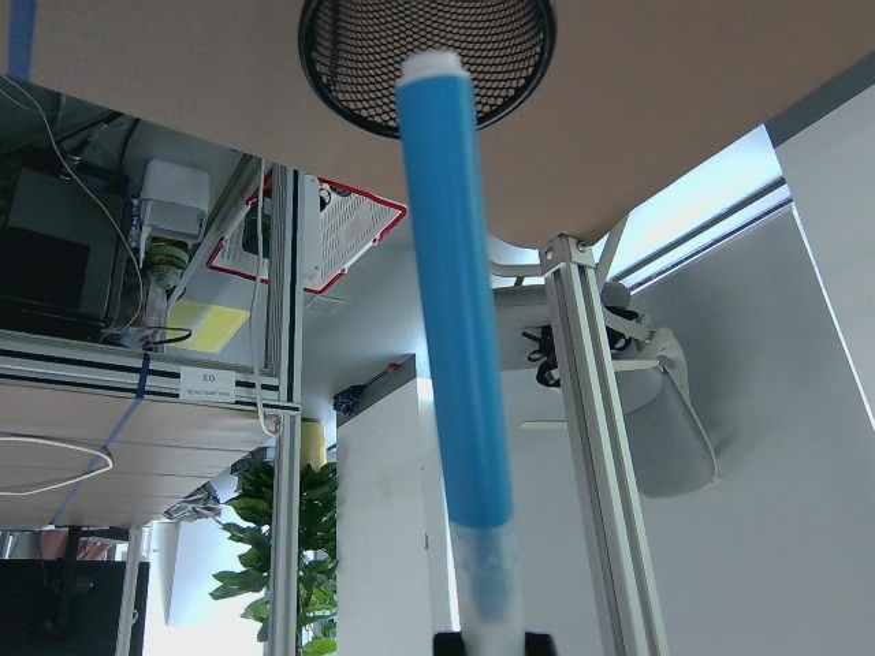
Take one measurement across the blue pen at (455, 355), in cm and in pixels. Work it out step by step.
Real span ≈ 1.2 cm
Edges: (429, 358), (496, 351)
Span in the image = √((496 − 429)² + (358 − 351)²) = 67 px
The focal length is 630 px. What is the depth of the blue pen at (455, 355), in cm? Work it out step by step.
Distance = focal length × real span ÷ span in the image = 630 × 1.2 ÷ 67 = 11.3 cm
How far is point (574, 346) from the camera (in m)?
0.502
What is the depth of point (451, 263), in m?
0.111
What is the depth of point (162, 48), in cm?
33.0
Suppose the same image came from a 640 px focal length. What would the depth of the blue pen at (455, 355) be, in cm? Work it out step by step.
Distance = focal length × real span ÷ span in the image = 640 × 1.2 ÷ 67 = 11.5 cm
